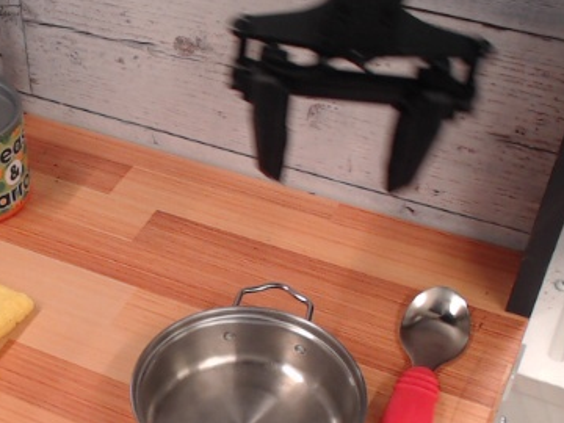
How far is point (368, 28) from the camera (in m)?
0.370
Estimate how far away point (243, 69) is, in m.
0.400
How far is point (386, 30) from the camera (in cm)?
37.0
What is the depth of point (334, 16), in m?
0.369
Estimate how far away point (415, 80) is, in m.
0.394
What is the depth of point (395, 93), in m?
0.394
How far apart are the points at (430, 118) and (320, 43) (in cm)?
5.5
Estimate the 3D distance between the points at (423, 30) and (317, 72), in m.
0.045
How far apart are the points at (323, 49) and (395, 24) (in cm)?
2.9
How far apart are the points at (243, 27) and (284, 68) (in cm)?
2.6
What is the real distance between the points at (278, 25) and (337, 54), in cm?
2.9
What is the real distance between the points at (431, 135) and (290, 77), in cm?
6.3
